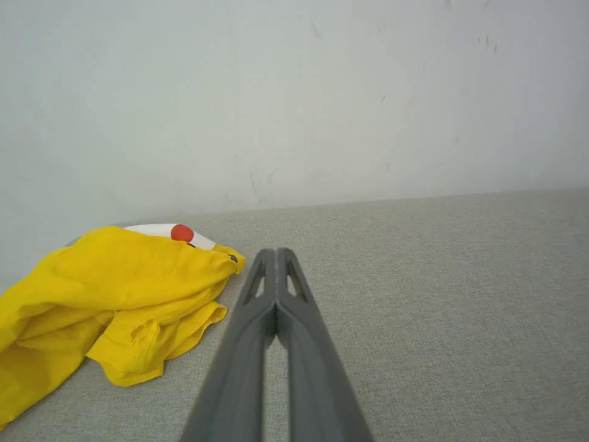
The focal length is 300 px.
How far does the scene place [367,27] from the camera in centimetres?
45.6

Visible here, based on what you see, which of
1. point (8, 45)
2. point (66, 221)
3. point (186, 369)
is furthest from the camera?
point (66, 221)

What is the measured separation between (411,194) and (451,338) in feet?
1.44

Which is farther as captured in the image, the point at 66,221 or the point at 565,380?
the point at 66,221

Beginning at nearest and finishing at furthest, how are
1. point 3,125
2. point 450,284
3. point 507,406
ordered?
point 507,406 → point 450,284 → point 3,125

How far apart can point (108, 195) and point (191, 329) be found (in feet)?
1.49

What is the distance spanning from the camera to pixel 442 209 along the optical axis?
0.43 metres

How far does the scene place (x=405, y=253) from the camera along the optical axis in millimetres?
341

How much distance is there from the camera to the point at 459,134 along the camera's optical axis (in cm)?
57.4

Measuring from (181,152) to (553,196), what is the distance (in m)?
0.61

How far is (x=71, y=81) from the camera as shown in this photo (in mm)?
461

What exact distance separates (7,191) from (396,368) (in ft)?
2.42

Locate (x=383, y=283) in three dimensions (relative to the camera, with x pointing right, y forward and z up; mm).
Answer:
(87, 301, -61)

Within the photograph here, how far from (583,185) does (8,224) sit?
4.112 ft

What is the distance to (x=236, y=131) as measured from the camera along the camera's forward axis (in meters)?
0.53

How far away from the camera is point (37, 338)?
226mm

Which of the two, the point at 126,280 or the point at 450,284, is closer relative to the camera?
the point at 126,280

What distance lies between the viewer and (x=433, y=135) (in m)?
0.57

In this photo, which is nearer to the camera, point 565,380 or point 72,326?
point 565,380

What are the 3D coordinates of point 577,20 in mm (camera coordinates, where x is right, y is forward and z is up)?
(467, 472, 330)

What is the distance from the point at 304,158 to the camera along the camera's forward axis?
22.61 inches

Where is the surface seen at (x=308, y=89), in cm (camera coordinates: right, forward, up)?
(2.4, 50.1, 22.0)

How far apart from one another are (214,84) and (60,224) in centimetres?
44.6
